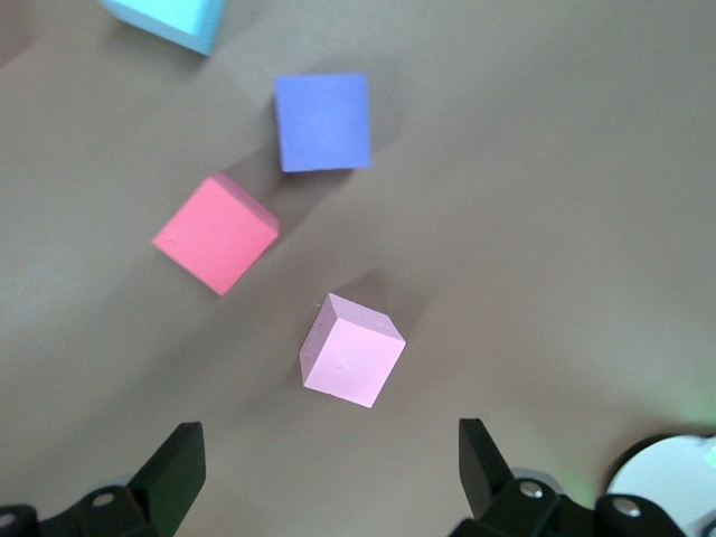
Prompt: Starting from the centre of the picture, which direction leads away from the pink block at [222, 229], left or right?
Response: right

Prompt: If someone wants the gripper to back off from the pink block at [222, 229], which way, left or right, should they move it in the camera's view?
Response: right

